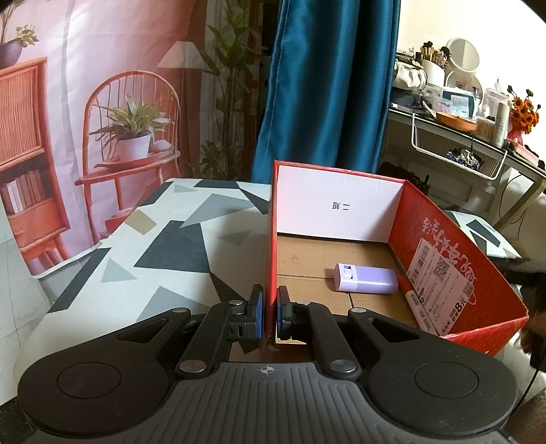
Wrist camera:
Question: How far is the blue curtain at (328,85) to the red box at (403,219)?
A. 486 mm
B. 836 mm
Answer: A.

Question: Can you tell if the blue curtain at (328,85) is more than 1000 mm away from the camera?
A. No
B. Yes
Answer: A.

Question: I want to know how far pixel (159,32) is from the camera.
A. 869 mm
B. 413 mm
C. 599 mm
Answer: C.

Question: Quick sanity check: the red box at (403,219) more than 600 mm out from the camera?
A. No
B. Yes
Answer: A.

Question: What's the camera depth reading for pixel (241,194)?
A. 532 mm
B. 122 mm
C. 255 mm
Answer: A.

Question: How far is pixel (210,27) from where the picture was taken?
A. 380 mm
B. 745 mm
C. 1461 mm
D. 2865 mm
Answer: B.

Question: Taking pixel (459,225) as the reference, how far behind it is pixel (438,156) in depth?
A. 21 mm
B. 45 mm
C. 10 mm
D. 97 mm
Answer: D.

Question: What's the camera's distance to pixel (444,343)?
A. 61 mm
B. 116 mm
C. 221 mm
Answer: A.

